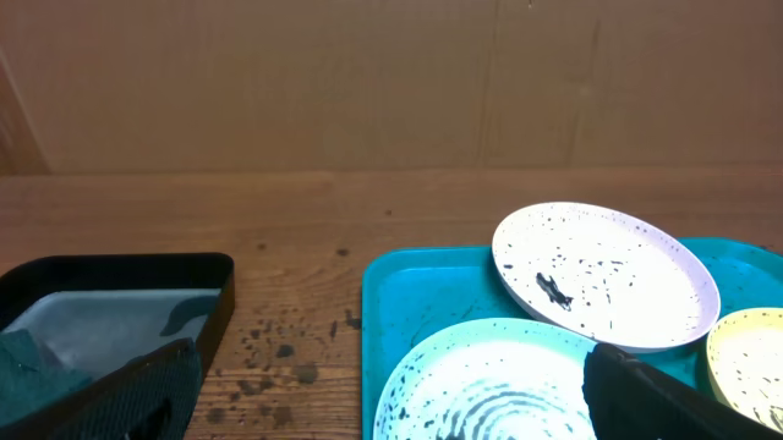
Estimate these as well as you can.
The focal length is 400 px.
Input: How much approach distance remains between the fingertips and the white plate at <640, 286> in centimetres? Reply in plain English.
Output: 22.1 cm forward.
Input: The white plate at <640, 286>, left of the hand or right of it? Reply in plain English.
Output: Confirmed: right.
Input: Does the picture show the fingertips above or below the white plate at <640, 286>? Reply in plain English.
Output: In the picture, the fingertips are below the white plate at <640, 286>.
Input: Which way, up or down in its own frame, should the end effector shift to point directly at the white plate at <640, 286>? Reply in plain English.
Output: In the gripper's own frame, the vertical direction toward the white plate at <640, 286> is down.
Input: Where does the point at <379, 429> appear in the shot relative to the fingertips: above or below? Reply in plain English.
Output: In the shot, the point at <379, 429> is below the fingertips.
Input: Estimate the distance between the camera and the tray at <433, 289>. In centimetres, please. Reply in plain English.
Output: Approximately 36.7 cm.
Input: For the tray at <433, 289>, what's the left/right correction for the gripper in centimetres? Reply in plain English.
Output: Roughly 3.8 cm to the right for the tray at <433, 289>.
